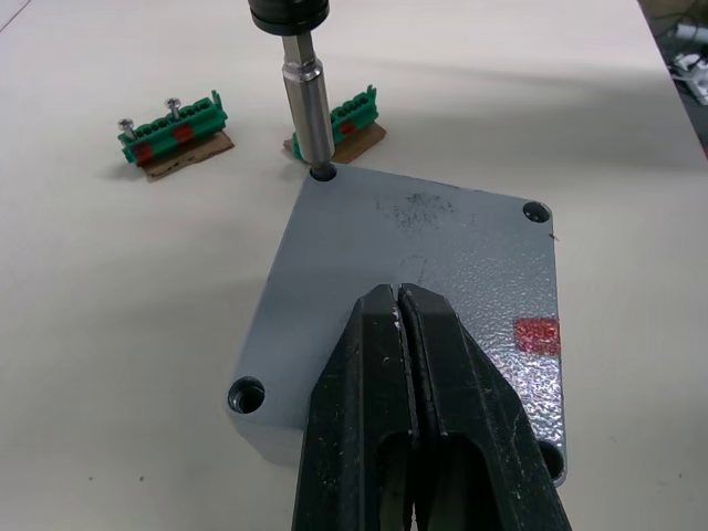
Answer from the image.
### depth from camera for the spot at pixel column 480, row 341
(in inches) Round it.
4 in

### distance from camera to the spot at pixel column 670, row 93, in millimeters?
263 mm

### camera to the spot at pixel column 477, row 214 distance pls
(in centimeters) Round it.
12 cm

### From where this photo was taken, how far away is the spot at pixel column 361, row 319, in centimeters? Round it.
8 cm

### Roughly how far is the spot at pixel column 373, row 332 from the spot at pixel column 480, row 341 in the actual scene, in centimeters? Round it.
3 cm

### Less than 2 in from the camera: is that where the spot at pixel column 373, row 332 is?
nope

